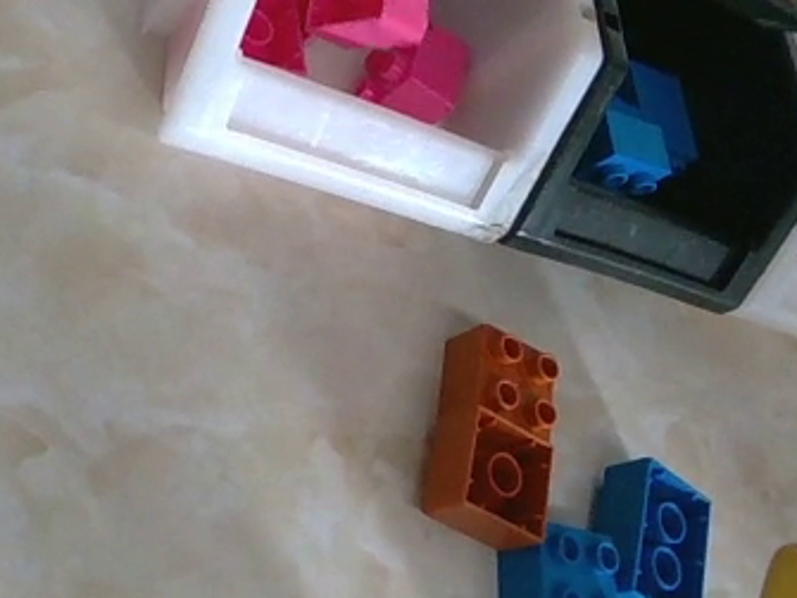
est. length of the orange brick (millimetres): 63
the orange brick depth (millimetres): 282
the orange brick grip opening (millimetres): 37
